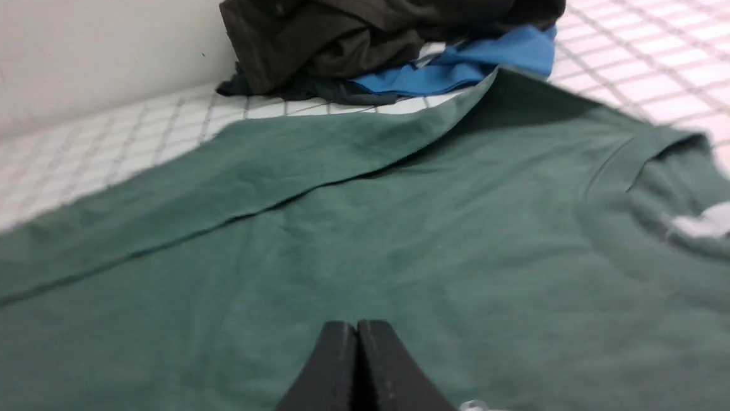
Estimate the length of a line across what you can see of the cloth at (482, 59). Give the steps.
Physical size: about 19.6 cm
Opposite edges: (352, 79), (554, 49)
Size in pixels = sqrt((554 - 352)^2 + (79 - 49)^2) = 204 px
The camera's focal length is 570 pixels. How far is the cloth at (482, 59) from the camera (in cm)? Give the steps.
Distance from the camera = focal length * physical size / size in pixels = 570 * 19.6 / 204 = 54.8 cm
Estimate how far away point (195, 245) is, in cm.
45.2
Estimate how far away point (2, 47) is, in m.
0.741
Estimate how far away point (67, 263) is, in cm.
48.0
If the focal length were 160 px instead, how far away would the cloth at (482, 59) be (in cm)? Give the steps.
Distance from the camera = focal length * physical size / size in pixels = 160 * 19.6 / 204 = 15.4 cm
